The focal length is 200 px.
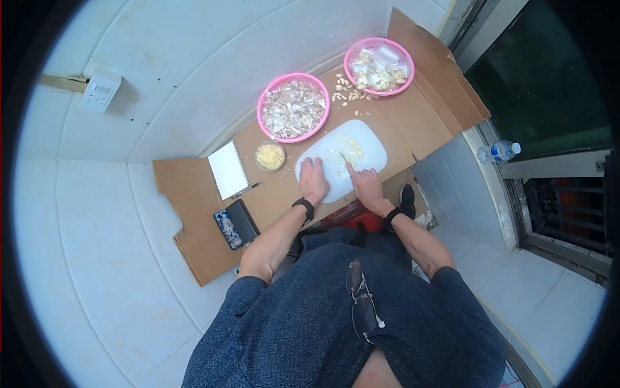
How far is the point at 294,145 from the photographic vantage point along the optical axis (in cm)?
68.8

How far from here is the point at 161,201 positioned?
509 millimetres

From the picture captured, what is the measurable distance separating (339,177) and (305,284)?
451mm

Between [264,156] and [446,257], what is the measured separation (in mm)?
613

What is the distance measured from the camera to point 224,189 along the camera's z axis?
0.738 meters

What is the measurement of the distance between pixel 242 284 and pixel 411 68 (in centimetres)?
80.5

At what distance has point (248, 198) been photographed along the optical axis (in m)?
0.733

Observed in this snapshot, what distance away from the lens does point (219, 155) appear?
0.744 meters

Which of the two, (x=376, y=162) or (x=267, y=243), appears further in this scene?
(x=376, y=162)

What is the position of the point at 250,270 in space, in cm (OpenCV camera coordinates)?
(-12.3, 13.2, 34.3)

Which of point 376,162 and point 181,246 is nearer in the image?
point 181,246

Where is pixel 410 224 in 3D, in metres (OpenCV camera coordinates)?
(0.243, 0.063, 0.467)

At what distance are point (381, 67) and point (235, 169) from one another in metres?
0.674

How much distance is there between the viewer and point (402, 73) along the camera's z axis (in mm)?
557

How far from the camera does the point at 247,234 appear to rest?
0.718m

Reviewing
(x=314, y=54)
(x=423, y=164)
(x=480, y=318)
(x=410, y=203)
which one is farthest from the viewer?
(x=410, y=203)

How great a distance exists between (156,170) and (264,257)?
51.7 cm

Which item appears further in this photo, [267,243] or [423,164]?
[423,164]

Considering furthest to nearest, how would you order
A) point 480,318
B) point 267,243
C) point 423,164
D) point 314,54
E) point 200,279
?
point 423,164 → point 314,54 → point 200,279 → point 267,243 → point 480,318

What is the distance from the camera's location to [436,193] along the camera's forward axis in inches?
44.22

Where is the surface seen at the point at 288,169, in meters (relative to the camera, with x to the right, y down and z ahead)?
(-0.100, -0.111, 0.705)

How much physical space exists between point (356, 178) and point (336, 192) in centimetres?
10.8

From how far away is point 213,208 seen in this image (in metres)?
0.691
